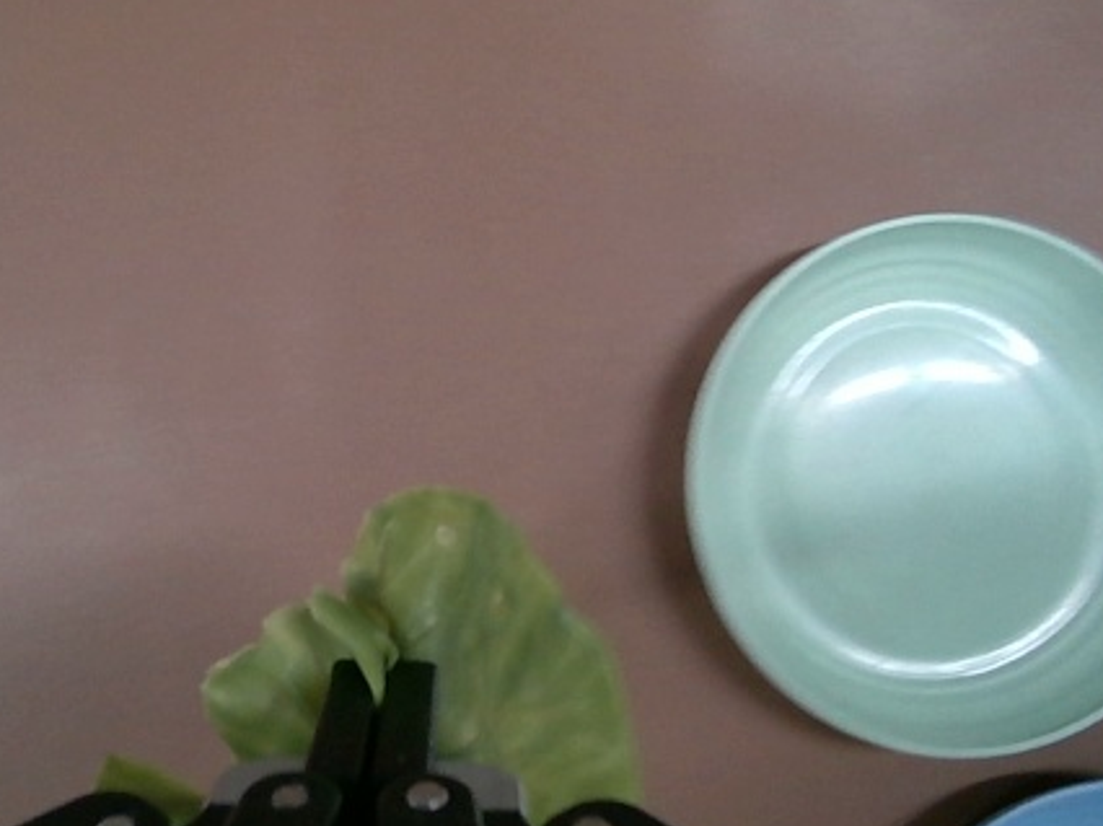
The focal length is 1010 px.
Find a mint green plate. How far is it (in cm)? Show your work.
Position in the image: (959, 457)
Opposite edges: (956, 216), (956, 754)
Size in pixels = 754 − 216 = 538 px
Real size ≈ 19.6 cm
Depth = focal length × real size / size in pixels = 1010 × 19.6 / 538 = 36.8 cm
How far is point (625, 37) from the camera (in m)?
0.399
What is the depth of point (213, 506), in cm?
38.5
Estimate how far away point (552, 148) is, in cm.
39.6
